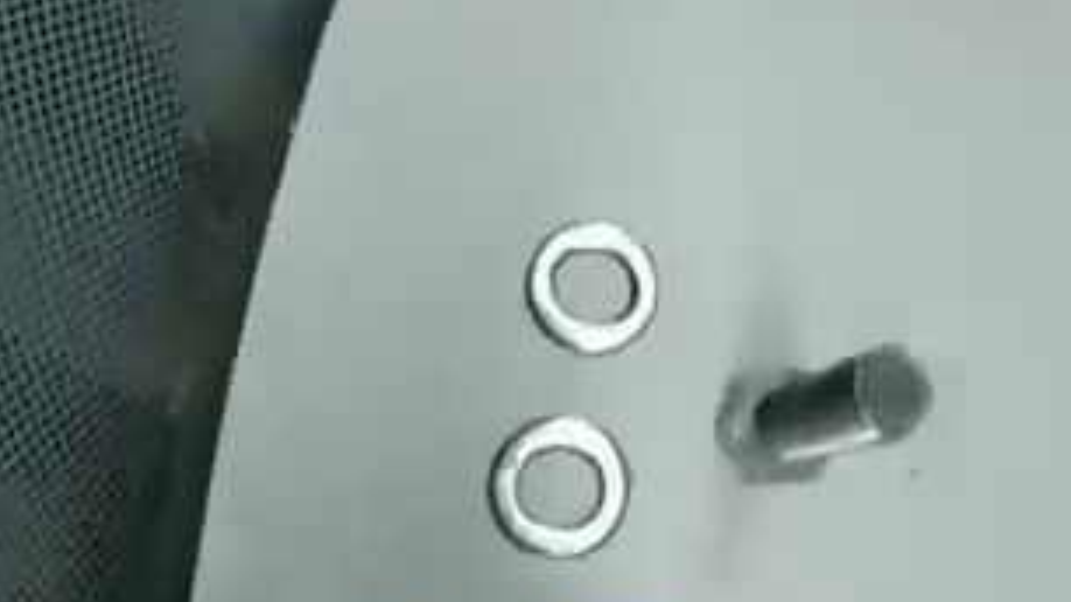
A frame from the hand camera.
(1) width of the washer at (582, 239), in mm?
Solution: 36 mm.
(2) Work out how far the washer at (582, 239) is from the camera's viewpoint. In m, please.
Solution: 0.208 m.
